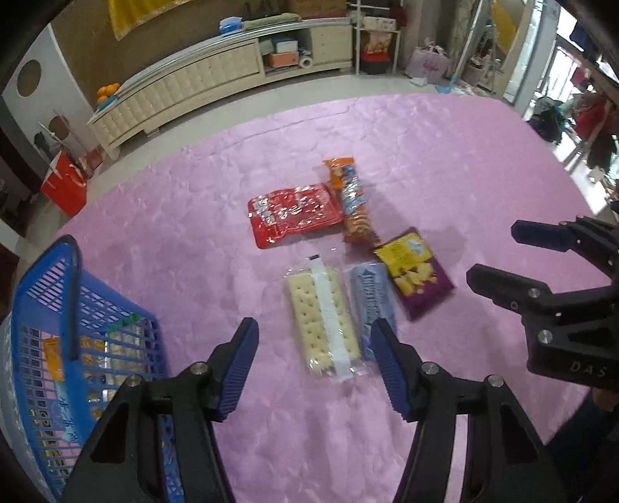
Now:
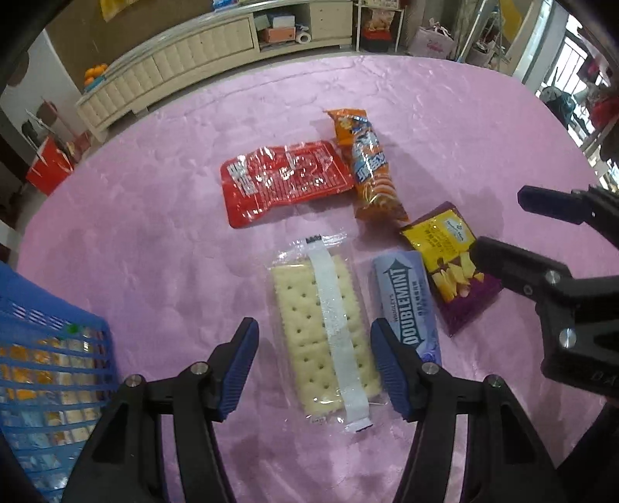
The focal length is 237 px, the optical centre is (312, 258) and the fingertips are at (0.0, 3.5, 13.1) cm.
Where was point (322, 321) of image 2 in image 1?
[319, 308]
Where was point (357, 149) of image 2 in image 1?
[344, 193]
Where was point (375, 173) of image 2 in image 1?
[357, 210]
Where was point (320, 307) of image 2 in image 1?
[317, 299]
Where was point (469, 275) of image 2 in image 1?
[424, 279]
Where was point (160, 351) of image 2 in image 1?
[204, 335]
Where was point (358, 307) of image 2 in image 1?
[343, 299]
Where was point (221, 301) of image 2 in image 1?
[253, 297]
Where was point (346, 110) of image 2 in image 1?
[339, 160]
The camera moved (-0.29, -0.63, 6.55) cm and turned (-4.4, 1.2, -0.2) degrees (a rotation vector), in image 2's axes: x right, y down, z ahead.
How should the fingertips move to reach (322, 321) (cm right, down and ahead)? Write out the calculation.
In image 1: (319, 308)
Lens distortion: small
Without the rotation = (319, 308) rotated by (4.4, -1.2, 0.2) degrees = (314, 289)
Parallax in y = 289 - 321 = -32 px
Pixels from centre = 289 - 258 = 31 px
Depth = (focal length · move down - pixels from centre · move ahead) / parallax = (237 · (-0.63) - 31 · 6.55) / (-32) = (-149.31 - 203.05) / (-32) = -352.36 / (-32) = 11.0 cm
Right of the camera = (x - centre x) · depth / focal length = (322 - 312) · 11.0 / 237 = 0.5 cm
Down from the camera = (y - centre y) · depth / focal length = (321 - 258) · 11.0 / 237 = 2.9 cm
Offset = (right, down, depth) - fingertips = (0.5, 2.9, 11.0) - (0.0, 3.5, 13.1) = (0.5, -0.6, -2.1) cm
Between the fingers? maybe
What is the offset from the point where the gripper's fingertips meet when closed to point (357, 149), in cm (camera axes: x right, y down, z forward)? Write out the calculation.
In image 1: (344, 193)
Lens distortion: too large to triangulate
Depth ≈ 13.2 cm
Right of the camera ≈ 2.7 cm
Down from the camera ≈ -6.6 cm
Offset = (right, down, depth) - fingertips = (2.7, -6.6, 13.2) - (0.0, 3.5, 13.1) = (2.7, -10.1, 0.1) cm
Between the fingers? no
